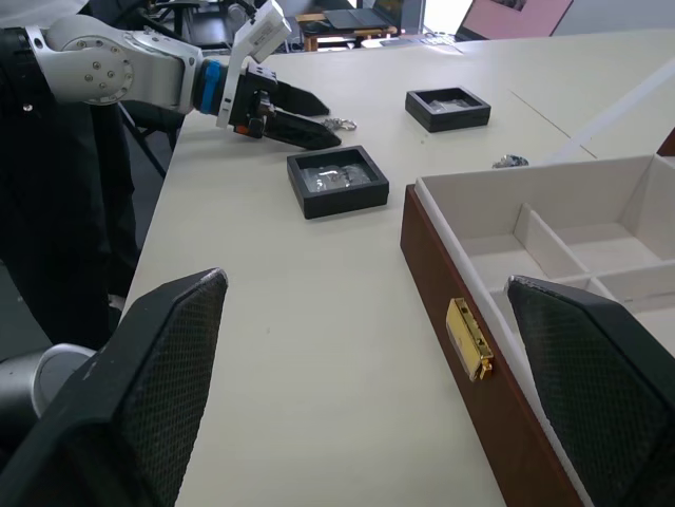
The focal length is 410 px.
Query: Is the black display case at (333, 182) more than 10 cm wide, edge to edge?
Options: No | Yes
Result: No
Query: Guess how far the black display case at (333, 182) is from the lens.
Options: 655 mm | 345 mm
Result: 345 mm
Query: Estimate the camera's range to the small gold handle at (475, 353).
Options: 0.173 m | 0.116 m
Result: 0.173 m
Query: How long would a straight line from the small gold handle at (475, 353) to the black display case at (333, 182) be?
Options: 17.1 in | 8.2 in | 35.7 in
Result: 8.2 in
